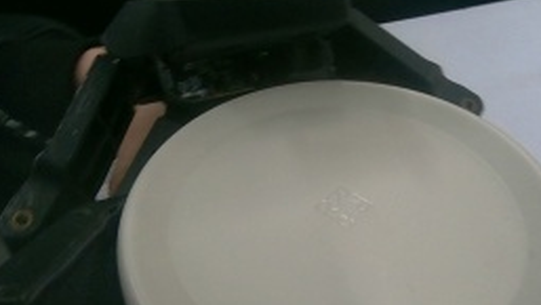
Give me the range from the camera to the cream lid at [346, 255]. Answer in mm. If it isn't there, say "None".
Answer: 70 millimeters
